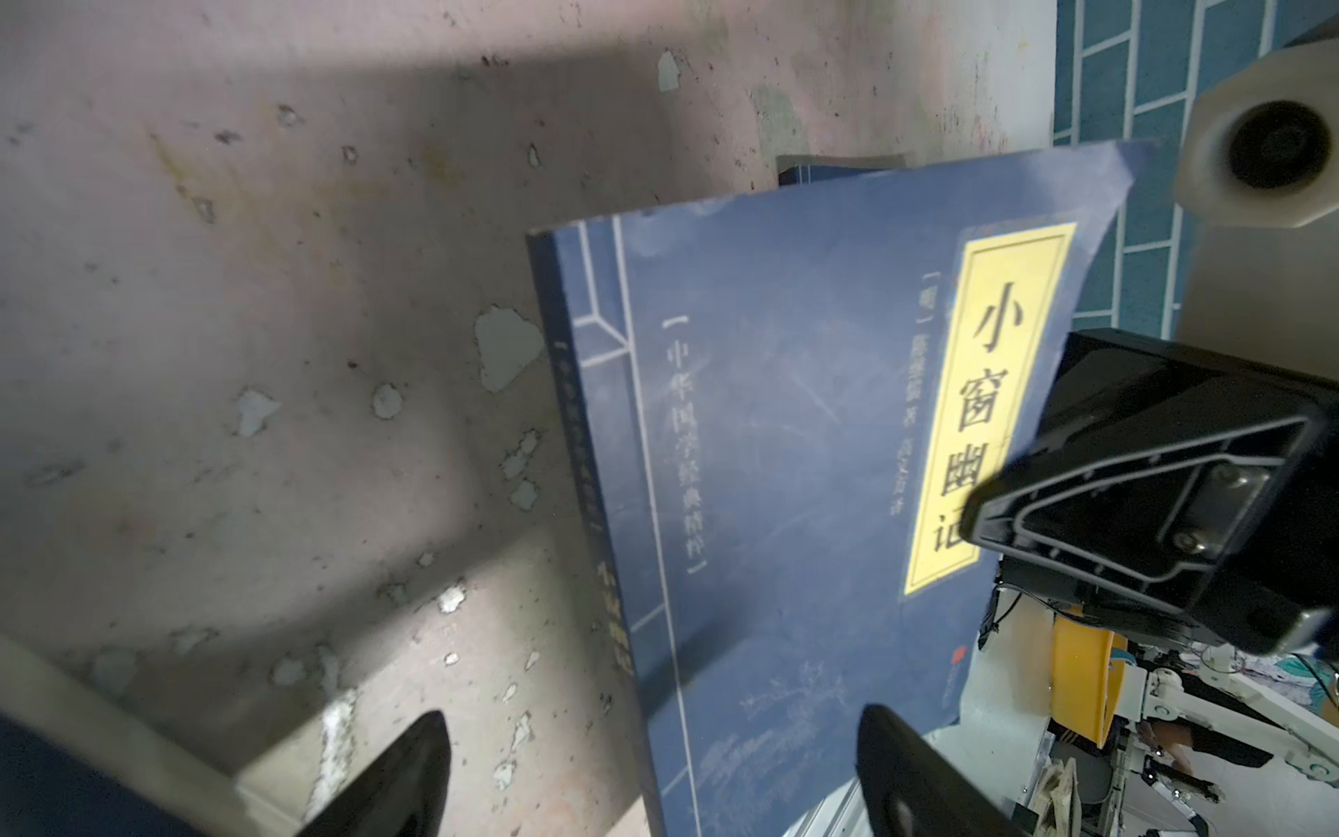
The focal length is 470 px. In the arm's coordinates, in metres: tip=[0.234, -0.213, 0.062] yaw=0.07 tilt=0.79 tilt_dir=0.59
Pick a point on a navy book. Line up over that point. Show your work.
Navy book: pixel (806, 347)
Going straight down, the gripper lands at: (522, 633)
Error right in the image ≈ 0.023 m
Error up in the image ≈ 0.071 m
Image right, in the arm's axes = (cos(yaw), sin(yaw)) = (cos(0.07), sin(0.07)) = (0.998, 0.070)
Image up, in the arm's axes = (-sin(yaw), cos(yaw)) = (-0.070, 0.998)
Move = error right × image right + error up × image up = 0.023 × (0.998, 0.070) + 0.071 × (-0.070, 0.998) = (0.018, 0.072) m
Goal = tip + move = (0.234, -0.213) + (0.018, 0.072) = (0.252, -0.141) m
Length of the move = √(0.018² + 0.072²) = 0.074 m
Lined up before the move (within 0.02 m)? 0.074 ≥ 0.02, so no
